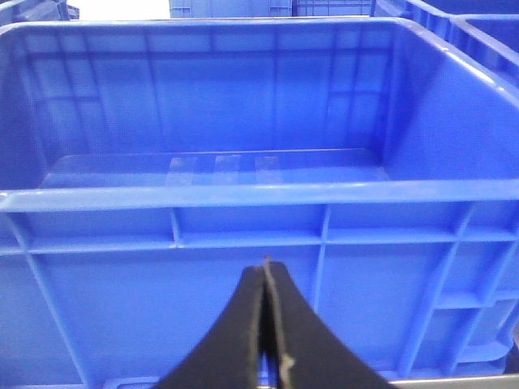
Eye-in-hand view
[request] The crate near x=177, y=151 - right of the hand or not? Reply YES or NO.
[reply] NO.
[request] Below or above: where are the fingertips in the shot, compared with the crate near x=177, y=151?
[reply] Below.
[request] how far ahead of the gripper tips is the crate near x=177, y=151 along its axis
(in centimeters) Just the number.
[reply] 36.9
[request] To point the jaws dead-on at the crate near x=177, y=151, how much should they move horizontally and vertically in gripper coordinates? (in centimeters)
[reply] left 9.9, down 6.0
